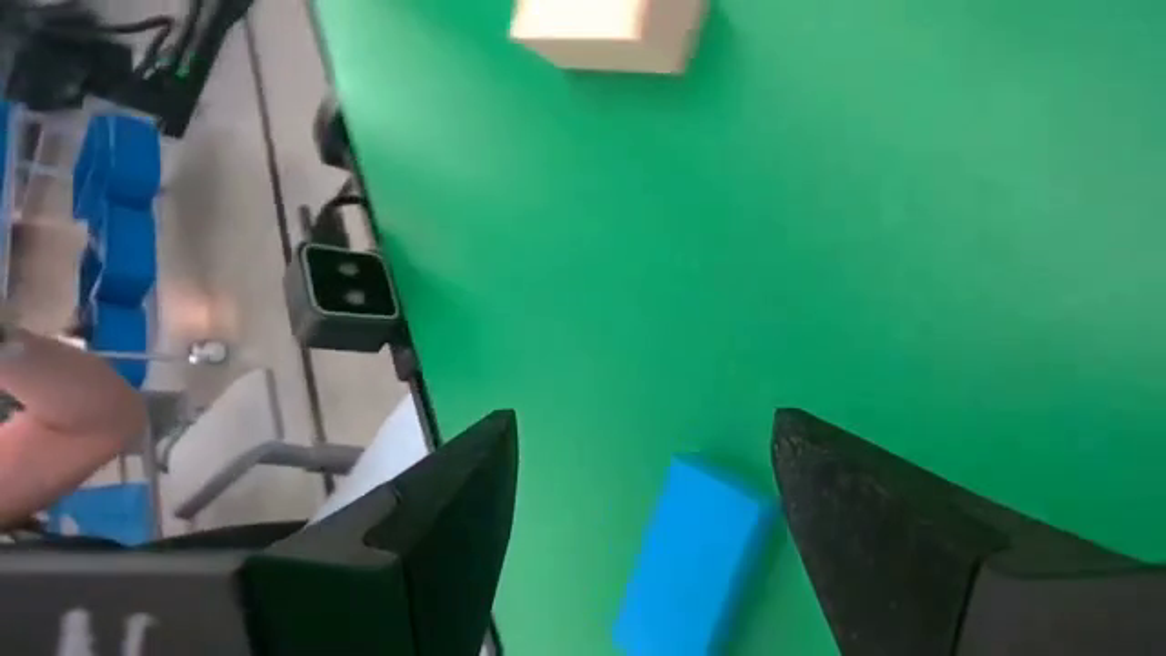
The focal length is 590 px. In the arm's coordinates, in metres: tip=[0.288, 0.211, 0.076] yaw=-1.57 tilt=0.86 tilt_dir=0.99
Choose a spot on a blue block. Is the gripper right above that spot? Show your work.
Blue block: pixel (689, 558)
Where the gripper would land: (807, 411)
Error right in the picture ≈ -0.026 m
Error up in the picture ≈ -0.041 m
Picture right, in the arm's axes = (cos(yaw), sin(yaw)) = (cos(-1.57), sin(-1.57)) = (0.001, -1.000)
Picture up, in the arm's axes = (-sin(yaw), cos(yaw)) = (1.000, 0.001)
Move = error right * picture right + error up * picture up = -0.026 * (0.001, -1.000) + (-0.041) * (1.000, 0.001) = (-0.041, 0.026) m
Target = tip + move = (0.288, 0.211) + (-0.041, 0.026) = (0.247, 0.237) m
Distance to move = sqrt((-0.041)^2 + 0.026^2) = 0.049 m
Lined up (within 0.02 m)? 0.049 >= 0.02, so no
